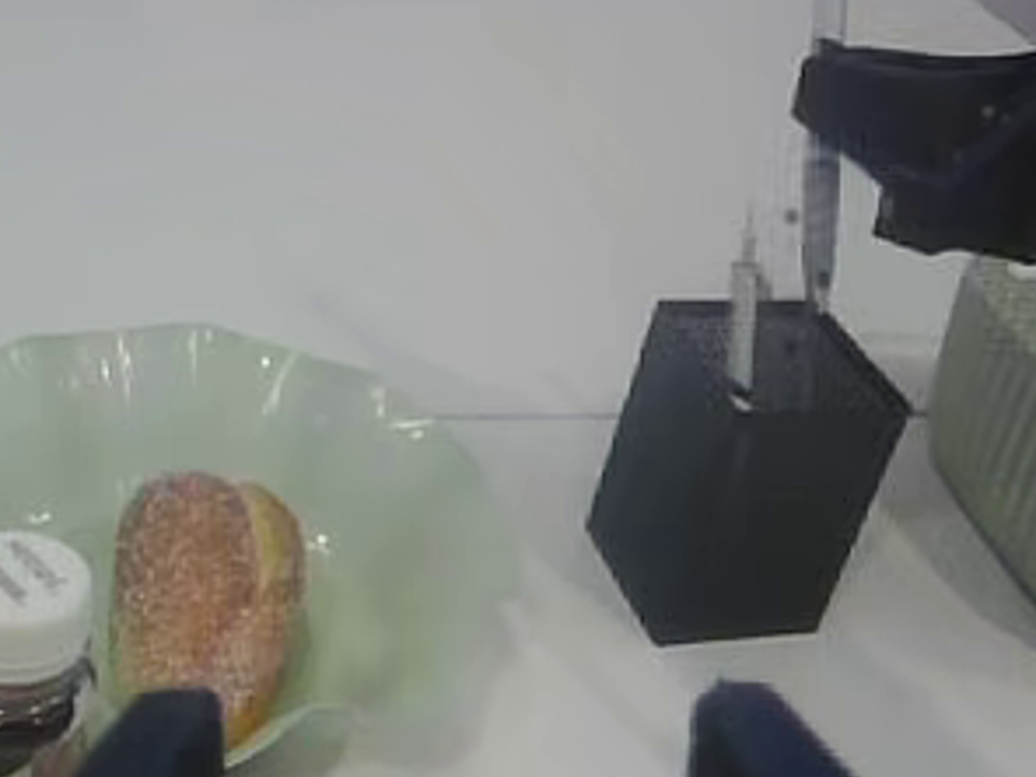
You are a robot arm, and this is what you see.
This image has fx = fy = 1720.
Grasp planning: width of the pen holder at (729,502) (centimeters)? It's about 9.5 cm across.
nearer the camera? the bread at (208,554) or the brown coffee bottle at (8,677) The brown coffee bottle is nearer.
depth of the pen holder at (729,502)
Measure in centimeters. I'd estimate 60.6 cm.
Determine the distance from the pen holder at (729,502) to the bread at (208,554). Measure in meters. approx 0.188 m
